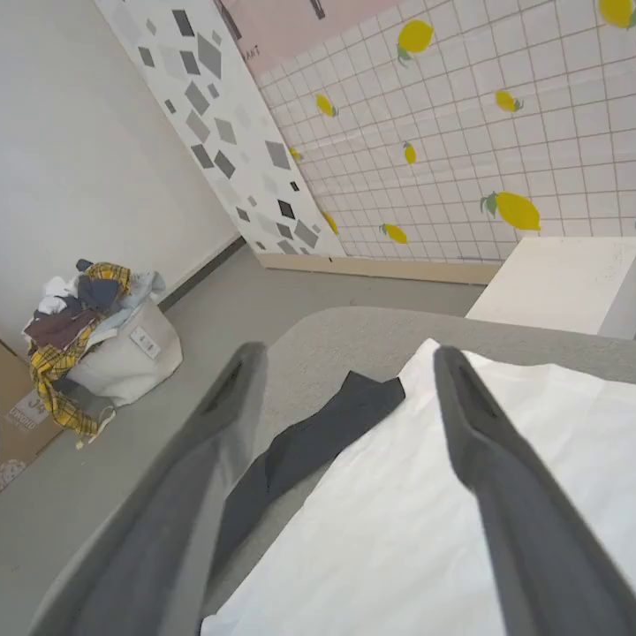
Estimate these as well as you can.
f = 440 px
width across the laundry basket - 22 centimeters
Euclidean distance the garment near 310,442 to the laundry basket near 129,363 - 120 centimeters
max dimension of the laundry basket - 33 centimeters
the garment near 310,442 camera distance - 39 centimeters
